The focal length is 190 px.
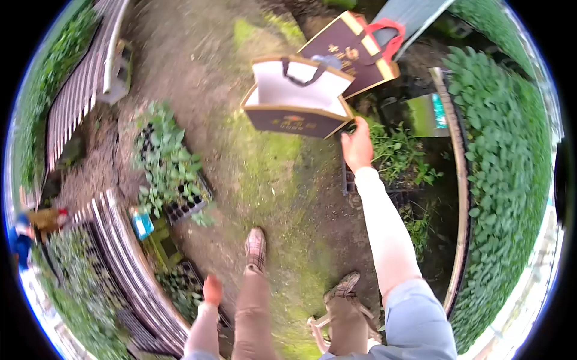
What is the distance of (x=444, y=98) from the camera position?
471 millimetres

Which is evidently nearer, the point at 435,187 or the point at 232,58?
the point at 232,58

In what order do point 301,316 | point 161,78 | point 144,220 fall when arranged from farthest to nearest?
1. point 301,316
2. point 161,78
3. point 144,220

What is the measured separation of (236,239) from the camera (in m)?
0.825

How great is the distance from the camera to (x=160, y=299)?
1.797ft

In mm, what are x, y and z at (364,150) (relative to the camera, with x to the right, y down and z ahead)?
(189, -83, 430)

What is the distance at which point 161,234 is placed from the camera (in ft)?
2.265

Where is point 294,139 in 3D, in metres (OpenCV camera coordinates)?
(0.027, -0.192, 0.786)

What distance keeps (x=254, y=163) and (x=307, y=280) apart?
64.8 cm

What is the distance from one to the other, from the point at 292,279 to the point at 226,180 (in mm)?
594

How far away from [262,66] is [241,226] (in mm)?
668

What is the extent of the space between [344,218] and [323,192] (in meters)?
0.163

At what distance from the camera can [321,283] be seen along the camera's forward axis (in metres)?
0.877

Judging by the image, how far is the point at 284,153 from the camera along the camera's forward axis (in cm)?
79.0

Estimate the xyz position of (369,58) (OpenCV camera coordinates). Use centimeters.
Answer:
(30.0, -46.4, 51.9)

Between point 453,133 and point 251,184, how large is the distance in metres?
0.892

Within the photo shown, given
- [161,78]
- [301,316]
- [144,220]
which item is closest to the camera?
[144,220]

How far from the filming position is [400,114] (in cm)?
80.9

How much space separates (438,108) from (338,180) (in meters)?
0.562

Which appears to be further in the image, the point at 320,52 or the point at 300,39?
the point at 300,39

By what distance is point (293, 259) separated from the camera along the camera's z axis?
847mm

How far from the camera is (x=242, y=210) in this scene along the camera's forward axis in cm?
81.5
